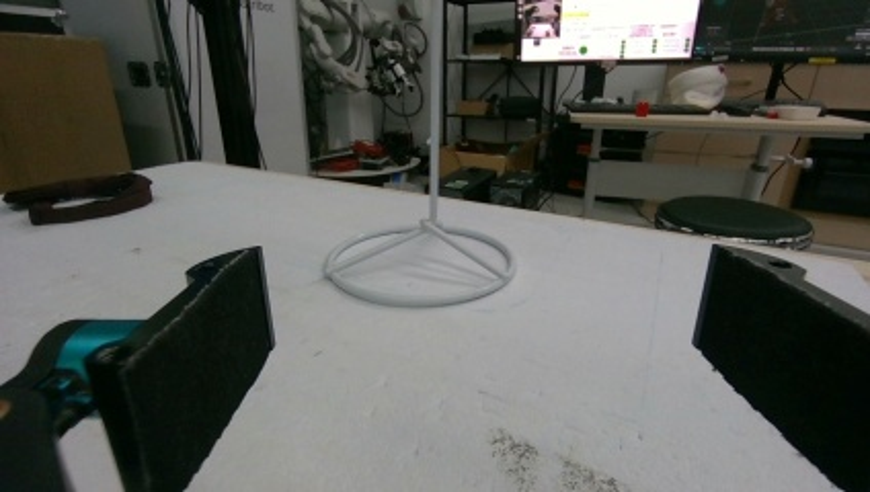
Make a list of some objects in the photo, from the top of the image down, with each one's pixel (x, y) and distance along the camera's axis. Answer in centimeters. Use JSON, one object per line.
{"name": "computer monitor", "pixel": [555, 31], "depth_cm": 160.9}
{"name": "cardboard box", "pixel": [503, 50], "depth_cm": 313.6}
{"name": "white helmet", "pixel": [698, 87], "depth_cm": 152.9}
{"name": "cardboard box", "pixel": [464, 107], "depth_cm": 332.1}
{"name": "cardboard box", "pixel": [60, 119], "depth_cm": 166.2}
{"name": "cardboard box", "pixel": [495, 156], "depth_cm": 265.1}
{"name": "white desk", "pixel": [635, 181], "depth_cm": 177.0}
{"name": "dark brown strap", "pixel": [122, 193], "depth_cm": 45.1}
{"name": "black round stool", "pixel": [741, 220], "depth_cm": 99.9}
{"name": "white wire stand", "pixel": [497, 265], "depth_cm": 32.5}
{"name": "white desk", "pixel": [585, 363], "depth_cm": 21.7}

